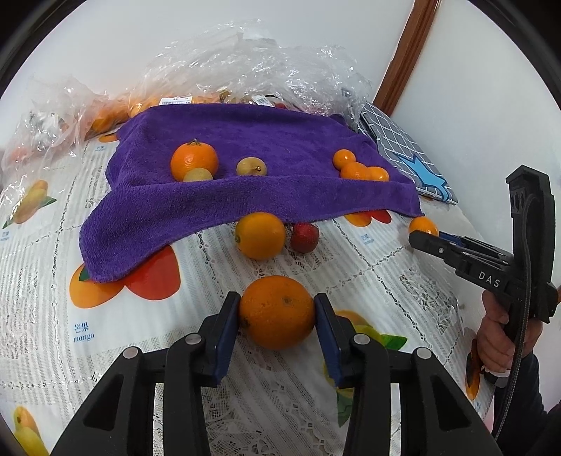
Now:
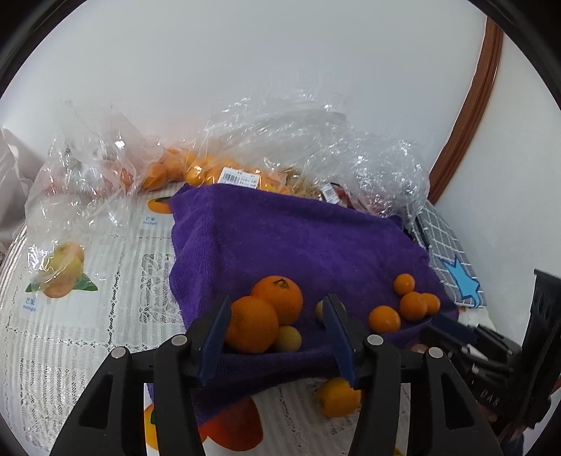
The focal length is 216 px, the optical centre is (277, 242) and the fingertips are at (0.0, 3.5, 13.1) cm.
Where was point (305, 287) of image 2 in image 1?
[231, 160]
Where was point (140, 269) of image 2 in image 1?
[89, 177]
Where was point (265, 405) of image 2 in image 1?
[184, 252]
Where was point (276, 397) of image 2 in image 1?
[195, 244]
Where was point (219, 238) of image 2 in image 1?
[152, 136]
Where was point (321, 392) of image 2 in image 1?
[235, 227]
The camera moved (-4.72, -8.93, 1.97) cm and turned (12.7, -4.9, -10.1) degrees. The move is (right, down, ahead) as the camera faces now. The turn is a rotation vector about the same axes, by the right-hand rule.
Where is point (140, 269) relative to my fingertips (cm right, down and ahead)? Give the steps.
Match in image 1: (89, 177)
Lens distortion: too large to triangulate
Depth: about 16.8 cm
Right of the camera: about -12.6 cm
Down from the camera: about 2.5 cm
Offset = (right, down, depth) - fingertips = (-12.6, 2.5, 16.8) - (0.0, 3.5, 13.1) = (-12.6, -1.0, 3.7) cm
If I closed now, would that point be between the fingertips? no
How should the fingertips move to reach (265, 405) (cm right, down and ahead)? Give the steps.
Match in image 1: (184, 252)
Lens distortion: too large to triangulate
Depth: about 12.3 cm
Right of the camera: about -0.9 cm
Down from the camera: about 11.7 cm
Offset = (right, down, depth) - fingertips = (-0.9, 11.7, 12.3) - (0.0, 3.5, 13.1) = (-0.9, 8.2, -0.8) cm
If I closed now, would that point be between the fingertips? no
